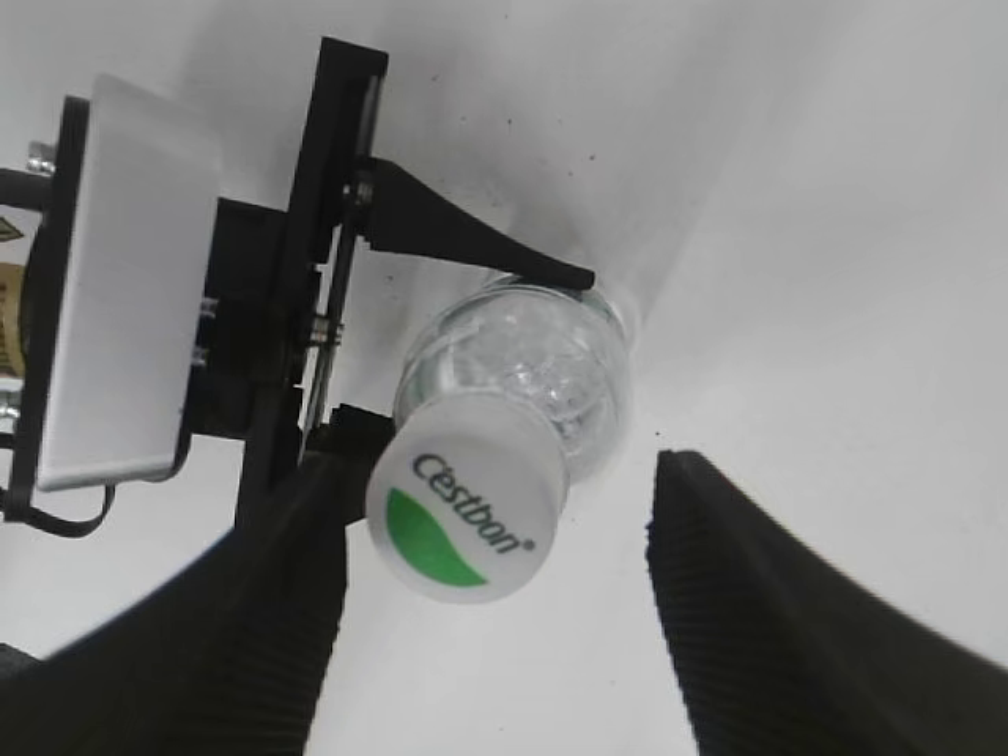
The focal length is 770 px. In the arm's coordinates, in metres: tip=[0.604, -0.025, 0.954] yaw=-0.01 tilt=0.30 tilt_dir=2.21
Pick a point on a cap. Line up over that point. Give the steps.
Cap: at (465, 496)
Where the gripper would land: (500, 511)
Gap right in the picture ~ -0.005 m
Gap up in the picture ~ 0.002 m
Picture right, in the arm's axes = (cos(yaw), sin(yaw)) = (cos(-0.01), sin(-0.01)) = (1.000, -0.010)
Picture up, in the arm's axes = (-sin(yaw), cos(yaw)) = (0.010, 1.000)
Move = gap right * picture right + gap up * picture up = -0.005 * (1.000, -0.010) + 0.002 * (0.010, 1.000) = (-0.005, 0.002) m
Target = tip + move = (0.604, -0.025) + (-0.005, 0.002) = (0.599, -0.023) m
Length of the move = sqrt((-0.005)**2 + 0.002**2) = 0.005 m
Lined up before the move (within 0.02 m)? 0.005 < 0.02, so yes
